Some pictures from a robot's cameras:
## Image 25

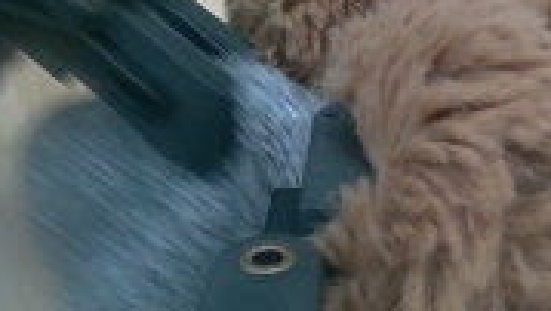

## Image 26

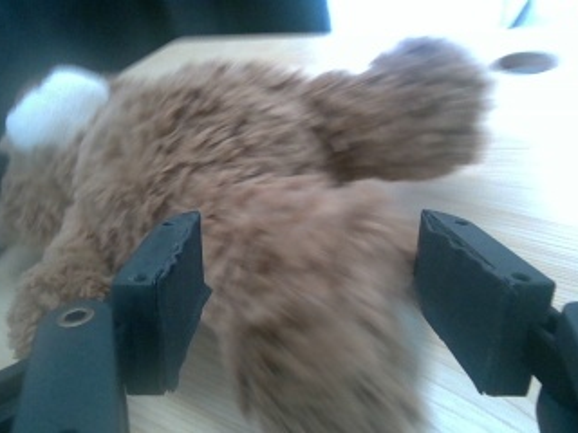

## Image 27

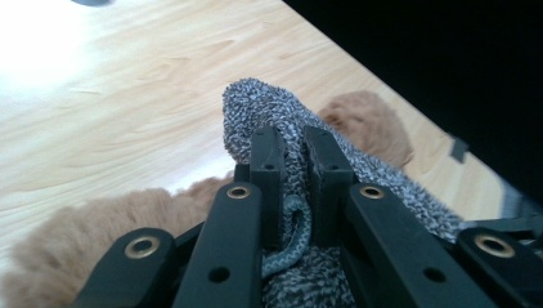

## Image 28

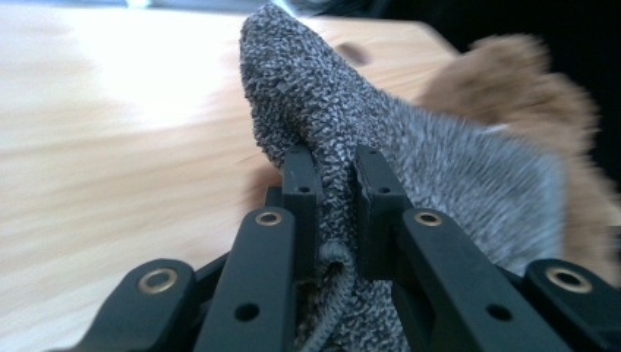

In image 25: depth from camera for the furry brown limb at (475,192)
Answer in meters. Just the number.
0.073

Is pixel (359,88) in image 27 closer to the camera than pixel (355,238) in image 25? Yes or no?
No

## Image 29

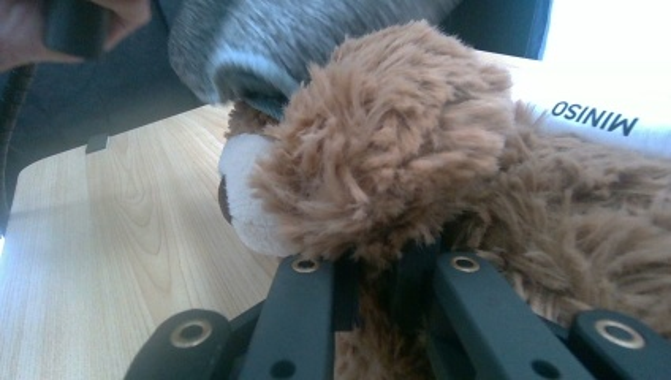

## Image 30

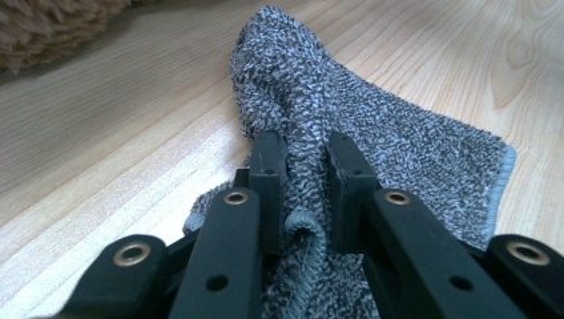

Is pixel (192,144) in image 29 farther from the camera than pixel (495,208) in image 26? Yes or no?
Yes

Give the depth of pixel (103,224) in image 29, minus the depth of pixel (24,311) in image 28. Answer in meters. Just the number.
0.124

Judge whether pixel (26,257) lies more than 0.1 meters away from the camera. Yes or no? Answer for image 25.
Yes

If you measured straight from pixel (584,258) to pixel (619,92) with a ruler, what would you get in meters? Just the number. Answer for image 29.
0.381

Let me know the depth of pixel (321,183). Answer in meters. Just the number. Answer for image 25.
0.085

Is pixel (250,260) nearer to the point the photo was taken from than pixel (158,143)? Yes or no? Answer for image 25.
Yes

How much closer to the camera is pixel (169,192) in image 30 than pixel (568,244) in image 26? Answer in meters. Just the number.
0.092

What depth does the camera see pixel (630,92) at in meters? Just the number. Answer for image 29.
0.348

